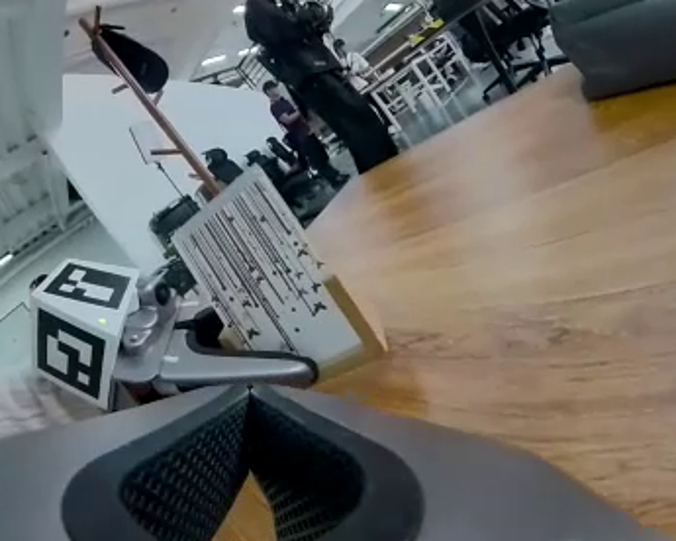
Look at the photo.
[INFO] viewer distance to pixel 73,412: 15.2 cm.
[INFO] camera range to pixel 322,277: 18.8 cm.
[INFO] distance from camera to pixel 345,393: 23.1 cm.
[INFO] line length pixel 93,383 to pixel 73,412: 5.6 cm.
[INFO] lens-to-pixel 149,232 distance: 256.0 cm.
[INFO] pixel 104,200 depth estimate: 219.9 cm.
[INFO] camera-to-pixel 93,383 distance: 13.7 cm.
